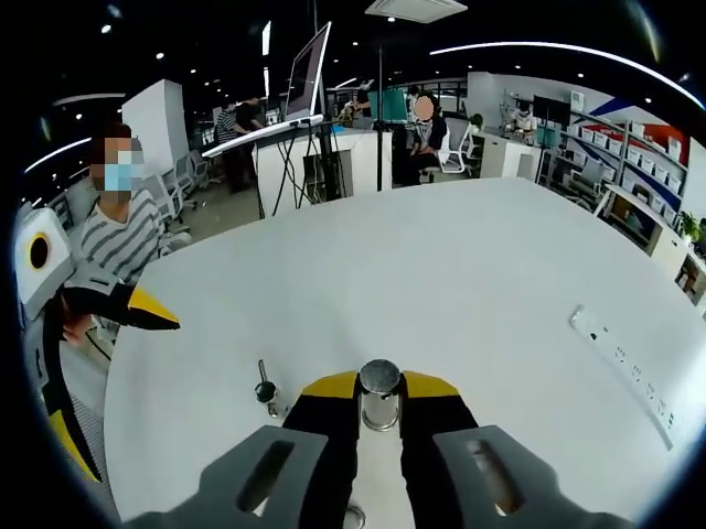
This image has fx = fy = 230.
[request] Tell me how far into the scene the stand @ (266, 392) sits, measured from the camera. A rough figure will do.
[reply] 10 centimetres
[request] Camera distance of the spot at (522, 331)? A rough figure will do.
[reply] 20 centimetres
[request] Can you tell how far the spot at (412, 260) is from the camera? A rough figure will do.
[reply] 30 centimetres
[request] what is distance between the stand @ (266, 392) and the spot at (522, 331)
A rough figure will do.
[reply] 23 centimetres
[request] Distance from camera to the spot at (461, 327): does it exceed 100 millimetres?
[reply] Yes
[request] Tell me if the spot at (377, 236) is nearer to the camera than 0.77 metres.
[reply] Yes
